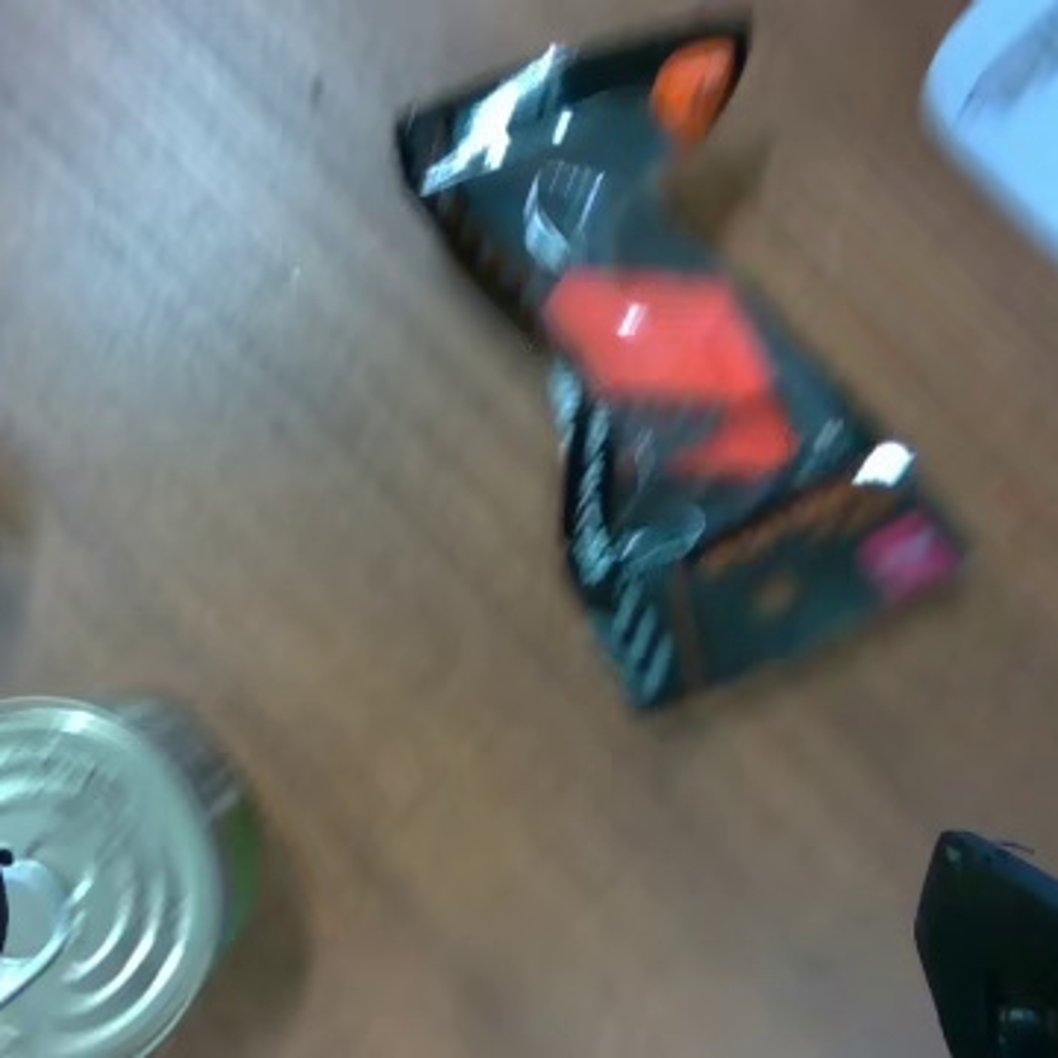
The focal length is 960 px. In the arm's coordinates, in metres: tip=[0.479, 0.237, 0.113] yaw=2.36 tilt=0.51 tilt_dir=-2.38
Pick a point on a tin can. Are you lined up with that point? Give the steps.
Tin can: pixel (101, 792)
Where the gripper would land: (456, 723)
Offset right in the picture ≈ -0.069 m
Offset up in the picture ≈ -0.009 m
Picture right, in the arm's axes = (cos(yaw), sin(yaw)) = (cos(2.36), sin(2.36)) = (-0.710, 0.704)
Picture up, in the arm's axes = (-sin(yaw), cos(yaw)) = (-0.704, -0.710)
Move = offset right × picture right + offset up × picture up = -0.069 × (-0.710, 0.704) + (-0.009) × (-0.704, -0.710) = (0.055, -0.042) m
Goal = tip + move = (0.479, 0.237) + (0.055, -0.042) = (0.534, 0.195) m
Length of the move = √(0.055² + (-0.042)²) = 0.069 m
Lined up (within 0.02 m)? 0.069 ≥ 0.02, so no
